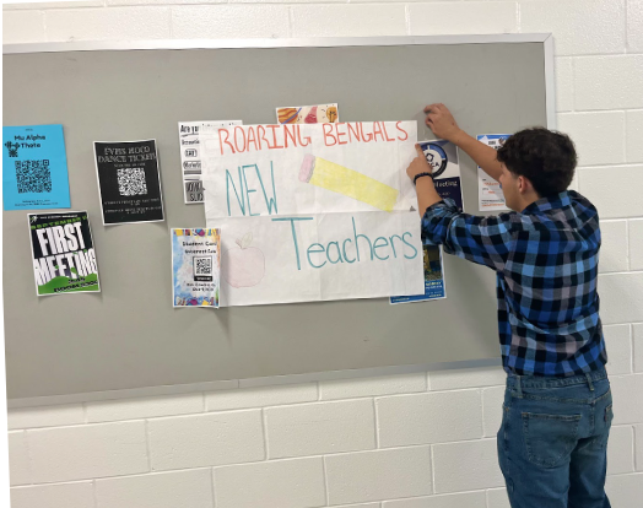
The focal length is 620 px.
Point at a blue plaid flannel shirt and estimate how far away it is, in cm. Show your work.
Position in the image: (535, 279)
Edges: (452, 200), (592, 369)
Size in the image = sqrt((592 - 452)^2 + (369 - 200)^2) = 219 px
Physical size: about 63.0 cm
Distance = focal length * physical size / size in the image = 620 * 63.0 / 219 = 178.4 cm
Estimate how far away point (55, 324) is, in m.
2.020
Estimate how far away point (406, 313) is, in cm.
211.7
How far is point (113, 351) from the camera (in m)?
2.040
